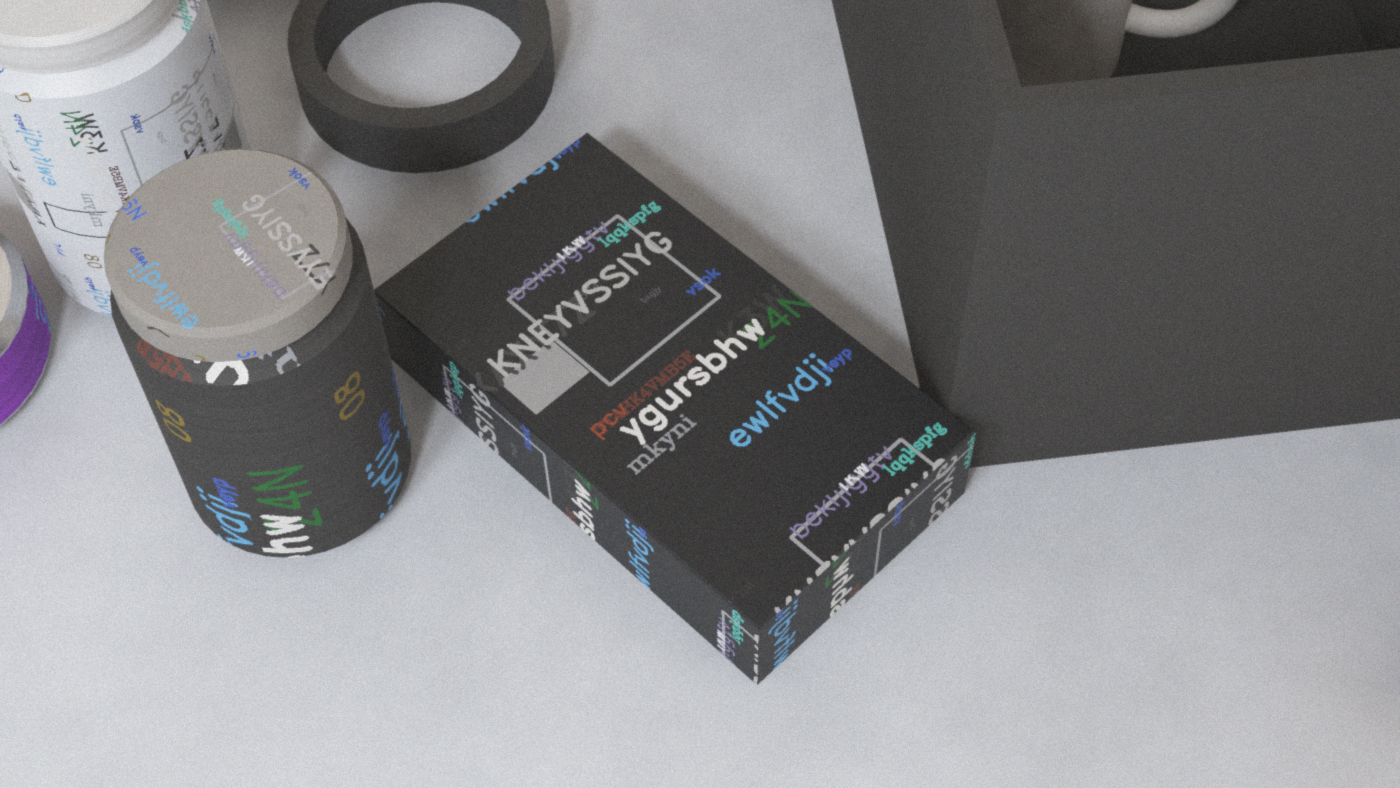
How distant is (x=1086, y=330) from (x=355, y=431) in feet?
0.71

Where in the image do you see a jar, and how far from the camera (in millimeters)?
[260, 350], 535 millimeters

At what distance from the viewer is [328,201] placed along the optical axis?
55.0cm

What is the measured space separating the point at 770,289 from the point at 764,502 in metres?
0.08

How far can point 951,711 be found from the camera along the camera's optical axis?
1.944 feet

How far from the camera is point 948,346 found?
0.60 meters

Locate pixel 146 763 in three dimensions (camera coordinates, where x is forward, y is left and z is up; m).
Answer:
(0.586, 0.163, -0.109)

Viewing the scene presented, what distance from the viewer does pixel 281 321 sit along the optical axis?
53.0cm

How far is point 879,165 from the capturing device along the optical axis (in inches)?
27.16

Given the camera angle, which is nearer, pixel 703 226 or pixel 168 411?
pixel 168 411

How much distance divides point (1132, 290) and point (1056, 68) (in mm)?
161

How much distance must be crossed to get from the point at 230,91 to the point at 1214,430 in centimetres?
33.5

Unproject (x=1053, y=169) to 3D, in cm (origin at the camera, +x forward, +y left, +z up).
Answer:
(52.1, -9.3, 5.9)

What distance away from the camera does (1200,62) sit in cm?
73.5

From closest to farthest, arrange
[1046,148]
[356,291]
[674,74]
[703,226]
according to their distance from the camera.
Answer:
[1046,148] < [356,291] < [703,226] < [674,74]

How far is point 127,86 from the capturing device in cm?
58.6

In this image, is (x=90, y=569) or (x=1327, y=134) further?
(x=90, y=569)

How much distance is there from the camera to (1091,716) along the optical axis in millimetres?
591
